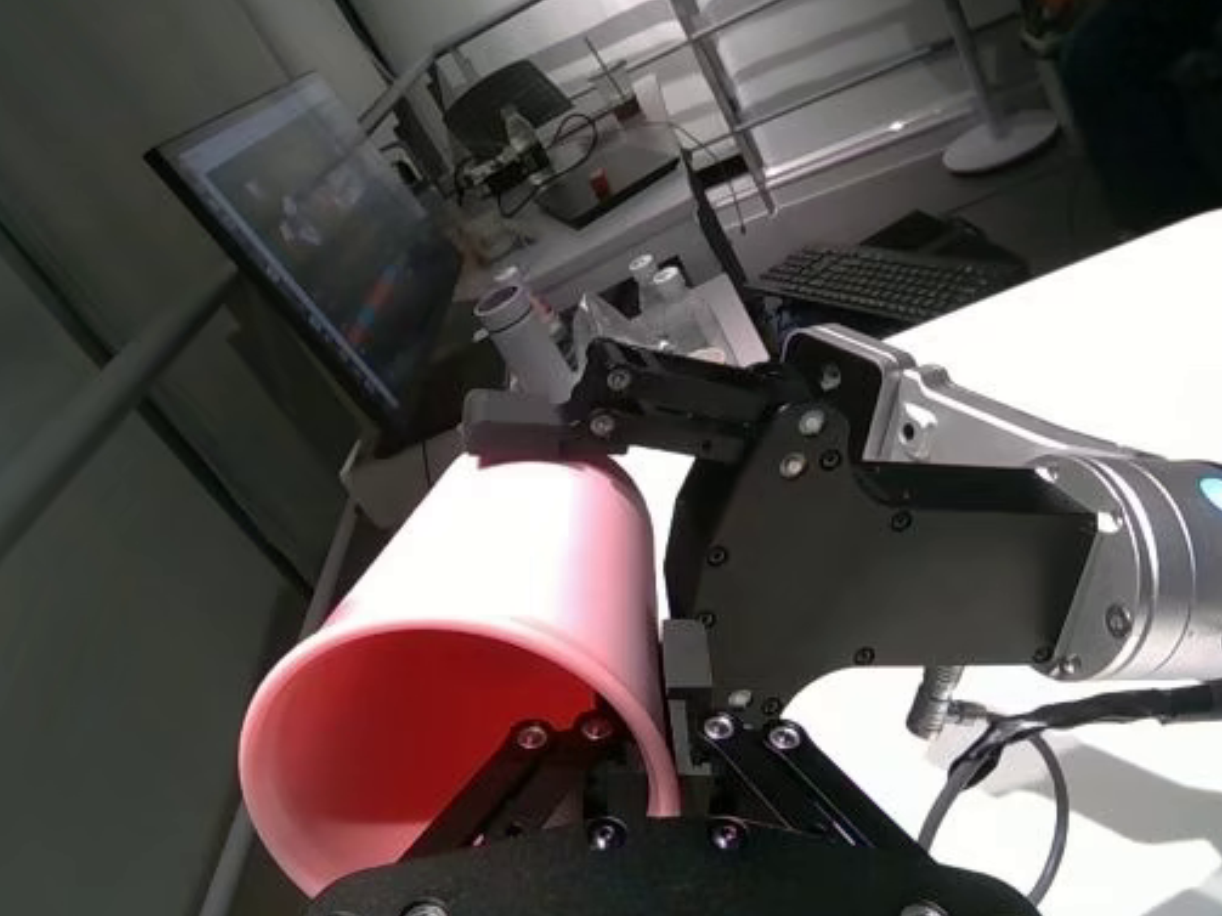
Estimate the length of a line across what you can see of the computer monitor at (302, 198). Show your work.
Actual span ≈ 36.6 cm
Edge pixels: (228, 114), (433, 348)
Apparent span = √((433 − 228)² + (348 − 114)²) = 311 px
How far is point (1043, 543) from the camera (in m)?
0.217
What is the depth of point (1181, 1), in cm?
165.9
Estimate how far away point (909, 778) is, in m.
0.434
